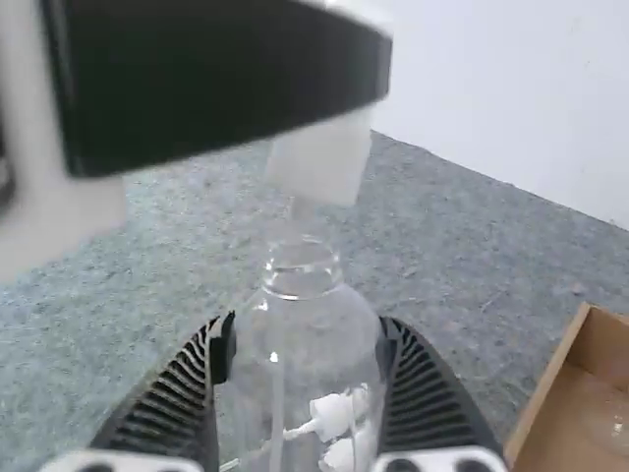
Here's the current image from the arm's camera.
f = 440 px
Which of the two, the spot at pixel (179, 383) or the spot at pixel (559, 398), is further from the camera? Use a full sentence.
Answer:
Of the spot at pixel (179, 383) and the spot at pixel (559, 398), the more distant from the viewpoint is the spot at pixel (559, 398).
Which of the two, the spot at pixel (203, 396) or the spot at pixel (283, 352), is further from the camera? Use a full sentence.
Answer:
Of the spot at pixel (203, 396) and the spot at pixel (283, 352), the more distant from the viewpoint is the spot at pixel (283, 352).
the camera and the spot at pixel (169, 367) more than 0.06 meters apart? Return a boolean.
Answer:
true
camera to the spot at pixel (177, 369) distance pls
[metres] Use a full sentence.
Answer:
The estimated depth of the spot at pixel (177, 369) from the camera is 0.100 meters.
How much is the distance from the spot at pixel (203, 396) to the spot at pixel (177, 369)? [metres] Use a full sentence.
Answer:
Measured point to point, the spot at pixel (203, 396) and the spot at pixel (177, 369) are 0.010 meters apart.
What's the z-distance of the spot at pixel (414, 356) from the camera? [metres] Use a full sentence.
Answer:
In this image, the depth of the spot at pixel (414, 356) is roughly 0.106 meters.
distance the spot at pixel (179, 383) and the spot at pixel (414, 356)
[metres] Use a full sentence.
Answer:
The real-world distance between the spot at pixel (179, 383) and the spot at pixel (414, 356) is approximately 0.054 meters.
